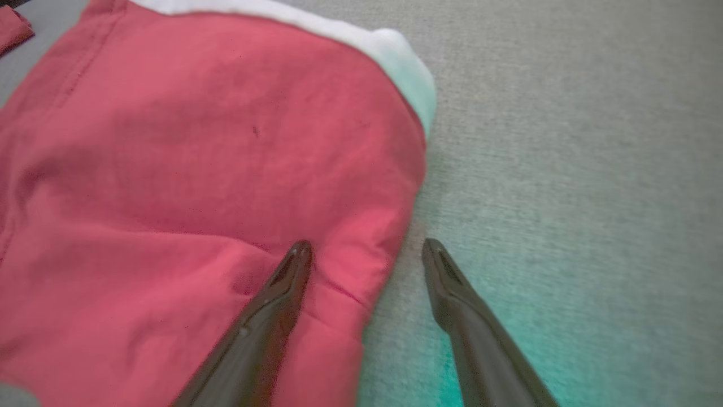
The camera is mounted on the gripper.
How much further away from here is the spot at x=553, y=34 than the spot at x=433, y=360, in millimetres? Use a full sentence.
With the spot at x=433, y=360 set to zero depth, the spot at x=553, y=34 sits at 48 millimetres.

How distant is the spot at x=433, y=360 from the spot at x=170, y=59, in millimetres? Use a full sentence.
The distance separating the spot at x=170, y=59 and the spot at x=433, y=360 is roughly 134 millimetres.

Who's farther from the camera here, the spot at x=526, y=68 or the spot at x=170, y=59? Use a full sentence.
In terms of distance to the camera, between the spot at x=526, y=68 and the spot at x=170, y=59 the larger belongs to the spot at x=526, y=68.

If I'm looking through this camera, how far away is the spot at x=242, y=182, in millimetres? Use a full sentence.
The depth of the spot at x=242, y=182 is 91 millimetres.

